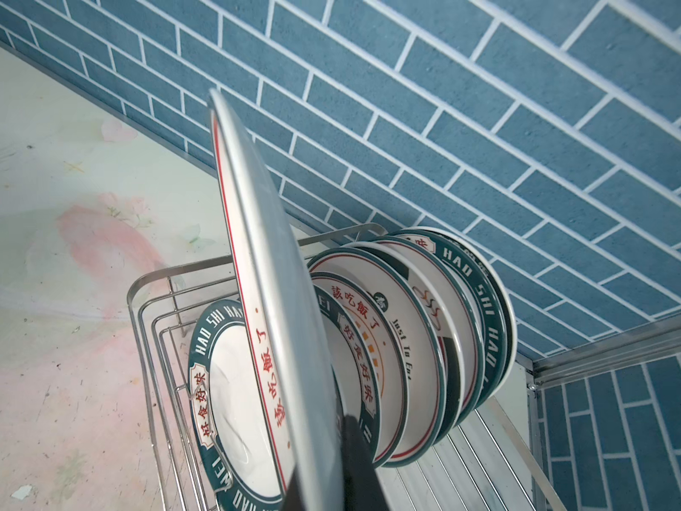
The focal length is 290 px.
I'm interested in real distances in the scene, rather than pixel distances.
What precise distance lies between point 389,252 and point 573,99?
23.3 centimetres

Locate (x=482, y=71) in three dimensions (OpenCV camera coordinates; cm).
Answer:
(14.4, -17.5, 30.7)

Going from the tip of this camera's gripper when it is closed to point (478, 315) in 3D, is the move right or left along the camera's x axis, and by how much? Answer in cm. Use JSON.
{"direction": "right", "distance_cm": 13.9}

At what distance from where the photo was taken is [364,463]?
71mm

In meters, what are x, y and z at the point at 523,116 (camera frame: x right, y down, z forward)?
(0.194, -0.138, 0.321)

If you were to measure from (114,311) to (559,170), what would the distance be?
0.54m

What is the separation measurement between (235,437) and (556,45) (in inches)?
17.53

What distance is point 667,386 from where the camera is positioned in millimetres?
402

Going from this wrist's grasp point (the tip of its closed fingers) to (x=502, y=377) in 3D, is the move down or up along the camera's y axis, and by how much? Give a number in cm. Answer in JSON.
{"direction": "down", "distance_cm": 5.9}

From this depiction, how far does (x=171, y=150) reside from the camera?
0.49 metres

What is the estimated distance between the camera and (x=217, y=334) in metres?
0.26

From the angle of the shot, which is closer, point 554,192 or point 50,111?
point 554,192

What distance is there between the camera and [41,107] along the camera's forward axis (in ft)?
1.42

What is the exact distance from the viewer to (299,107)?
0.40 m

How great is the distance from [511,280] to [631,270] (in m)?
0.14

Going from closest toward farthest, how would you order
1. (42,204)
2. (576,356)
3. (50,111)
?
(42,204) < (50,111) < (576,356)

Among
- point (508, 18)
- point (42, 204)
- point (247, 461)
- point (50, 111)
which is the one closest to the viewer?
point (247, 461)

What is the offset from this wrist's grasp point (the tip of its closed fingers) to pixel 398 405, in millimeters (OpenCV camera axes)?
(51, 58, 136)

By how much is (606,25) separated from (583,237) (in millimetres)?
220

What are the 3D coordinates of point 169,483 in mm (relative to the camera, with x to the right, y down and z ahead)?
(-170, 211, 268)

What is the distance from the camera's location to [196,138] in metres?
0.50

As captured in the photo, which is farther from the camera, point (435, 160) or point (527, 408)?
point (527, 408)

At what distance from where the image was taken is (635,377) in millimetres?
441

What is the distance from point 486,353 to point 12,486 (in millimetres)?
442

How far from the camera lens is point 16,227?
0.33 m

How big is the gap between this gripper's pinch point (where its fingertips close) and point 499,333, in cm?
24.3

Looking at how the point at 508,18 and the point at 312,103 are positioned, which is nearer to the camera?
the point at 508,18
